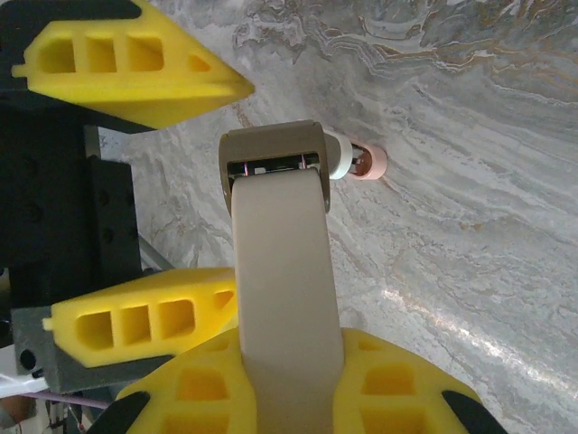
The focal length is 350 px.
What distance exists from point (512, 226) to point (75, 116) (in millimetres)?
201

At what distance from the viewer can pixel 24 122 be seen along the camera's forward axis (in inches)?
4.67

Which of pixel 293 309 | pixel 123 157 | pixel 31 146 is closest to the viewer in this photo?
pixel 293 309

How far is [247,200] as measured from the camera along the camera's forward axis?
0.266 feet

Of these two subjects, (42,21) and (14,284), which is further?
(14,284)

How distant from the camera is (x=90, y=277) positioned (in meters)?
0.140

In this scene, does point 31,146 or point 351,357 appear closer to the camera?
point 351,357

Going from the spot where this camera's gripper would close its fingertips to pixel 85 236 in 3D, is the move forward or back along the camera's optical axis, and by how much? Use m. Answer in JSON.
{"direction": "forward", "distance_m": 0.046}

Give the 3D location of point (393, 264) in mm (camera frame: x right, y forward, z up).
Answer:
(67, 227, -30)

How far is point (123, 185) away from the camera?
0.516 feet

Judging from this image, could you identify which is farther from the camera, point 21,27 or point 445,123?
point 445,123

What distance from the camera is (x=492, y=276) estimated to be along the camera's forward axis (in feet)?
0.606

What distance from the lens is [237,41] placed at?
1.113 ft

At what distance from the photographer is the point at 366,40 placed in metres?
0.234

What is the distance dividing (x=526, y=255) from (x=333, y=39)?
0.189 metres

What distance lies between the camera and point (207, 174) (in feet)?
1.284

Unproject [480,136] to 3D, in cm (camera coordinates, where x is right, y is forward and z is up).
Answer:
(10.1, 18.6, 4.3)

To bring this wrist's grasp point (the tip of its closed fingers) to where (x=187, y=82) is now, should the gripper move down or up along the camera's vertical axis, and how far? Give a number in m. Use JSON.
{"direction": "up", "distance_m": 0.075}

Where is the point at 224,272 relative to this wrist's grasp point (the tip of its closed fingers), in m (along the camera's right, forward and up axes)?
(-0.023, 0.024, 0.017)

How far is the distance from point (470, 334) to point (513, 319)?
0.024 m

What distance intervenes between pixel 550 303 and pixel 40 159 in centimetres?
22.5

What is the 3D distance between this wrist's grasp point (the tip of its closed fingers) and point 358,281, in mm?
162

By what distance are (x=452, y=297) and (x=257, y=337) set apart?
6.42 inches

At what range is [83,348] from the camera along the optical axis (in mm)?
100

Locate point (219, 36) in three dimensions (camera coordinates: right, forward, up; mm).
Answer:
(-74, 363, 187)

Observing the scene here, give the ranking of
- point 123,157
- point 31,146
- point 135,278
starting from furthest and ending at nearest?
point 123,157
point 135,278
point 31,146

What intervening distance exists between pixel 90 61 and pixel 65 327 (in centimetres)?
7.7
